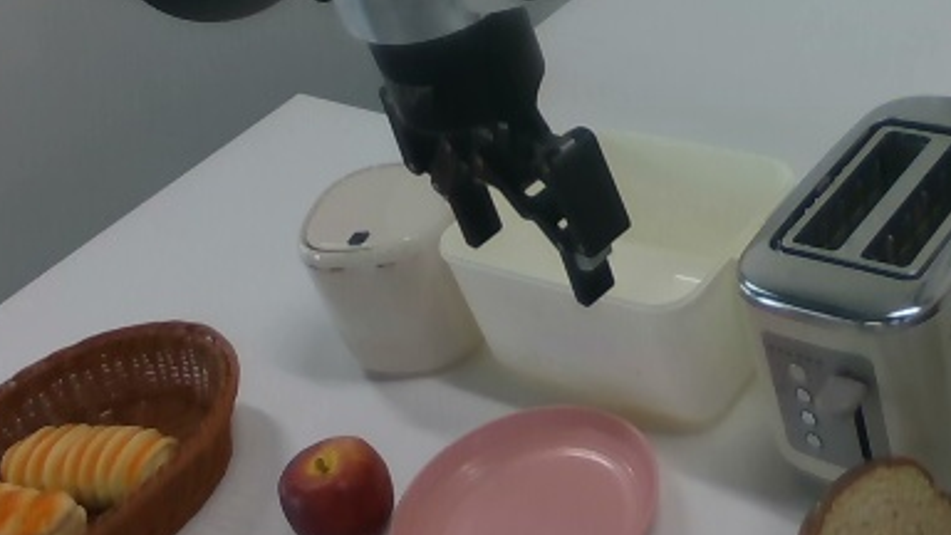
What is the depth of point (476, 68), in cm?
67.4
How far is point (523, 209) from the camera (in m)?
0.719
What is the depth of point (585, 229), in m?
0.700
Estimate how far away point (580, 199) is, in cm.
69.4
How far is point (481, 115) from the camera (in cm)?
68.7
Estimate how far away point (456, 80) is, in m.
0.674
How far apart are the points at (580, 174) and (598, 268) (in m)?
0.066
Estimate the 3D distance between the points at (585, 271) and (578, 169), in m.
0.068
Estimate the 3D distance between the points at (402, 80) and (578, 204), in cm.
9.8
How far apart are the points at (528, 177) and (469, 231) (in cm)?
10.1
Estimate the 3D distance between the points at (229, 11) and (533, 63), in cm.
16.6
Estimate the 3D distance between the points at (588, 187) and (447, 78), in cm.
8.2
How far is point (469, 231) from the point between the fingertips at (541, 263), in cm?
4.6
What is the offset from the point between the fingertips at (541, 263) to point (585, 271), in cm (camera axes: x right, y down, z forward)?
2.7, 0.0, -5.2
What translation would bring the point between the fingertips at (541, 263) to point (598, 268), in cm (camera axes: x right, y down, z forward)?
3.3, -0.1, -5.1
